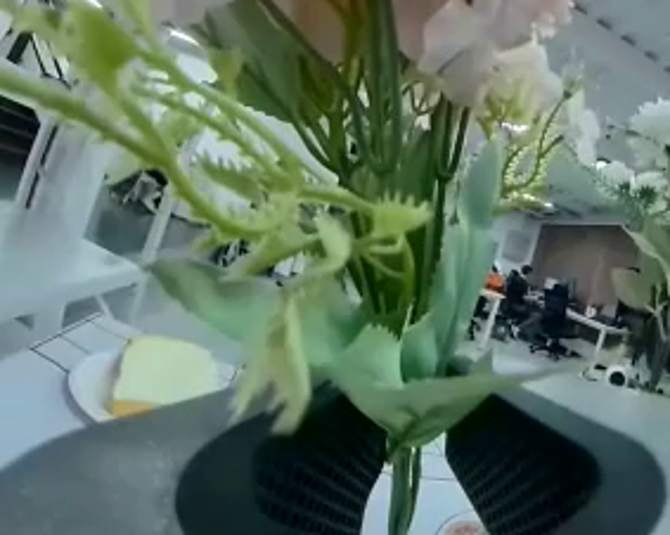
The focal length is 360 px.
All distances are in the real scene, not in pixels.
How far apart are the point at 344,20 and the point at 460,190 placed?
0.191 ft

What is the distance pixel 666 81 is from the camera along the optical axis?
1712 millimetres

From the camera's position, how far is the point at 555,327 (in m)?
4.565

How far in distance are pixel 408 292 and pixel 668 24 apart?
282.9 centimetres

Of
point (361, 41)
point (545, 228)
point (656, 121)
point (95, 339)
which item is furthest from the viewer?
point (545, 228)

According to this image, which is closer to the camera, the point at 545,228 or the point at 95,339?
the point at 95,339

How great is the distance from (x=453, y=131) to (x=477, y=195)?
0.066 ft

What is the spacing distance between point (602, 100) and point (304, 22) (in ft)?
11.806

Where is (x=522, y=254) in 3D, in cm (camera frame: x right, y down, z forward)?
(269.3, -10.6, 475.9)

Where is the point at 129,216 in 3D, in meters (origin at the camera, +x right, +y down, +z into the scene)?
(-2.384, -0.493, 3.990)

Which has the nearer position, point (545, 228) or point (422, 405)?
point (422, 405)

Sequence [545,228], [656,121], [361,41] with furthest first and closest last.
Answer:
1. [545,228]
2. [656,121]
3. [361,41]

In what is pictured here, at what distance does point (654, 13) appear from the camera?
128.4 cm

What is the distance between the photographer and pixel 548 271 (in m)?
4.755

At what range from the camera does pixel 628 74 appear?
1.748 m

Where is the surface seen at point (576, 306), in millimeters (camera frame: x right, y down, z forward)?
(3276, 688, 4308)

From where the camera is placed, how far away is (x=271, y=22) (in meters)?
0.080

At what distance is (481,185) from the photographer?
95mm

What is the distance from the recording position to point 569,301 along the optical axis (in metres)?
4.377

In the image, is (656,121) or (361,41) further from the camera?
(656,121)

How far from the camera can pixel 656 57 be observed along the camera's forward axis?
64.04 inches
